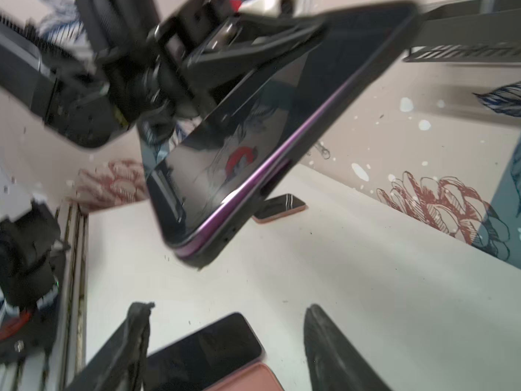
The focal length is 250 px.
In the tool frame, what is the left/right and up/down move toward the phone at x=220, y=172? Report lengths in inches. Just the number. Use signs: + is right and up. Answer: (-0.1, 1.5)
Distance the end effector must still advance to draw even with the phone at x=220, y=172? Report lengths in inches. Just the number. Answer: 1.5
